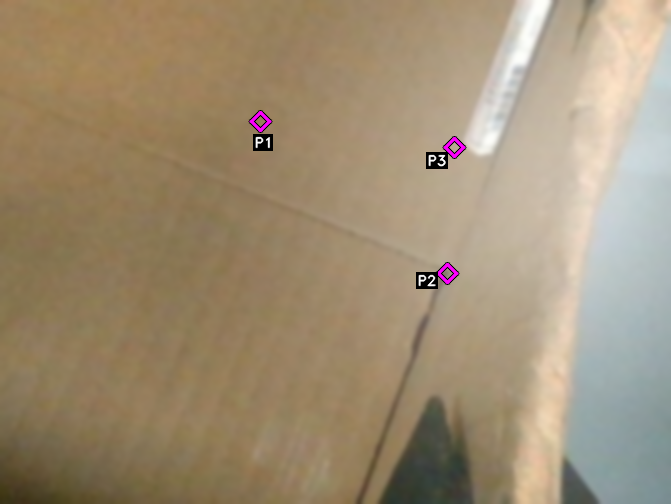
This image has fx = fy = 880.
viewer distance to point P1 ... 27.6 centimetres
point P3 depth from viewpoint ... 27.4 centimetres
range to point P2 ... 25.2 centimetres
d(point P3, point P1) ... 6.2 centimetres
